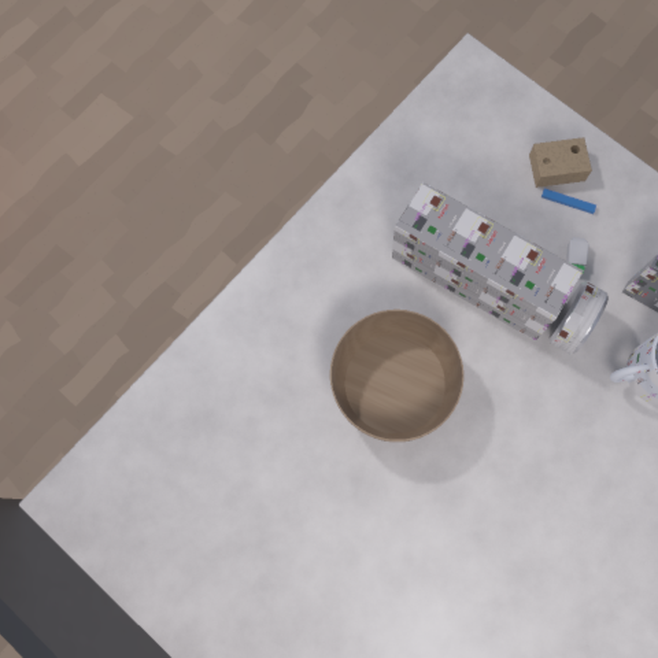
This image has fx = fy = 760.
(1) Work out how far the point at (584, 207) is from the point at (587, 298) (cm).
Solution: approximately 16.6 cm
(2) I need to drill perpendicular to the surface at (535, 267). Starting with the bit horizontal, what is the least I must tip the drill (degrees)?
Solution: approximately 90 degrees
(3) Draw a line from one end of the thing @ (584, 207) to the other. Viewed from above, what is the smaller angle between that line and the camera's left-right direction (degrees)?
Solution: approximately 20 degrees
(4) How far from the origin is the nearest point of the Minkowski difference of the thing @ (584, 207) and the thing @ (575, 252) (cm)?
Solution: approximately 4.3 cm
